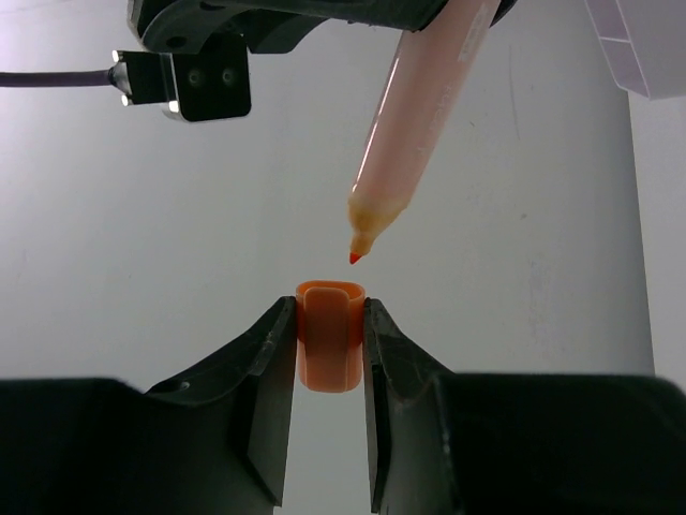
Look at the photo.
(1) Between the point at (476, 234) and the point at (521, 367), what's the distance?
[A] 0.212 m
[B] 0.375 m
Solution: A
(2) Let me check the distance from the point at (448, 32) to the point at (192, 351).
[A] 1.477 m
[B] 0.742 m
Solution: B
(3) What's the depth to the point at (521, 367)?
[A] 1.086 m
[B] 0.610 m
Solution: B
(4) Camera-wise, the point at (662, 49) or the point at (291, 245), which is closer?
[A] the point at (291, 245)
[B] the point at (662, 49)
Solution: B
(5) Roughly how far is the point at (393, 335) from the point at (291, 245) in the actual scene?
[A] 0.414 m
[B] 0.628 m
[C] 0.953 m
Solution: B
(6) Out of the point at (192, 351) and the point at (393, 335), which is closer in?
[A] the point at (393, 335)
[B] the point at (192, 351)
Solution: A
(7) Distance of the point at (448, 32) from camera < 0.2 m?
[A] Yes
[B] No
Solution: A
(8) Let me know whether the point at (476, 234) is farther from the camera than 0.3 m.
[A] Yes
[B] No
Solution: A
